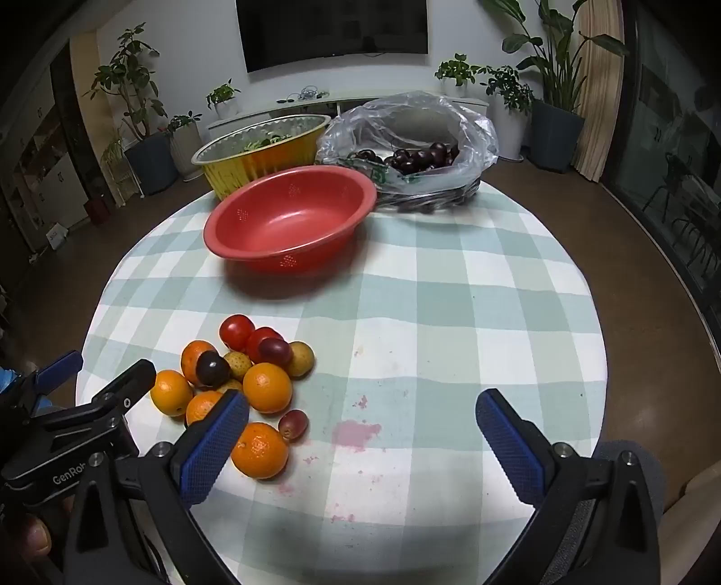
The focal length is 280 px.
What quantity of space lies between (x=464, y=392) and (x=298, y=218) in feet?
0.965

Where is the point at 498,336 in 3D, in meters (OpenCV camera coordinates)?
(0.120, 0.021, 0.220)

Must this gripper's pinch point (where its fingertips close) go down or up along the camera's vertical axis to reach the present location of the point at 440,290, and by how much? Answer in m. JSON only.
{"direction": "up", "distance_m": 0.058}

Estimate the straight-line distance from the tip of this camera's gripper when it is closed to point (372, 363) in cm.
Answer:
8.4

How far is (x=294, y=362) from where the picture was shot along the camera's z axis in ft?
0.646

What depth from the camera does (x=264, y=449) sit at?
146 mm

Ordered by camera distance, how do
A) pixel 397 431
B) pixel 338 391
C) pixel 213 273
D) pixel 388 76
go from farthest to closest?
pixel 388 76, pixel 213 273, pixel 338 391, pixel 397 431

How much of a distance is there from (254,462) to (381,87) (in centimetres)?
224.7

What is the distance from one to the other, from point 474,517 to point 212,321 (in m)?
0.283

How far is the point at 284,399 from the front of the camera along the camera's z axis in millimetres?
180

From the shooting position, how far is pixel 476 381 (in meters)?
0.196

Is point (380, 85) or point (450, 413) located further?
point (380, 85)

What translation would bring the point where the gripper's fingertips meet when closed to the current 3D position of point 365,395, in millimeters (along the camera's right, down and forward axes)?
(1, 25, 68)

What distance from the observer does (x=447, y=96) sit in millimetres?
1415

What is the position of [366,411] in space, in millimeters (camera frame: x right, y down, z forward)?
(3, 71, 190)

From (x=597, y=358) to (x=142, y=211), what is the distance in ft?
8.556

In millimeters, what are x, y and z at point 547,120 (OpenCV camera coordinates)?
(1269, -1310, 1215)

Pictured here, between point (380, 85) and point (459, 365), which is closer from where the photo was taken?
point (459, 365)

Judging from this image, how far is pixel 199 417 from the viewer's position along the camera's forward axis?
14.5 cm

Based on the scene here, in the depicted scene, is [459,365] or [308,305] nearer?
[459,365]

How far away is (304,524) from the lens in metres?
0.139

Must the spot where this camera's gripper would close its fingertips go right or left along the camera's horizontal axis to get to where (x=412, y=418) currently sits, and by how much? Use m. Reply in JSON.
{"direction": "right", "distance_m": 0.034}

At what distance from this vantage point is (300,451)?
17.3 cm

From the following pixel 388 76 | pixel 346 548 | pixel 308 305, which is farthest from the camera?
pixel 388 76

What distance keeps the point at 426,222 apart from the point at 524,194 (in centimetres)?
142.0

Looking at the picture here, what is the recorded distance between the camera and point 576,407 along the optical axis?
16.8 cm

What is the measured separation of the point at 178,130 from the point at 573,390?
242.7cm
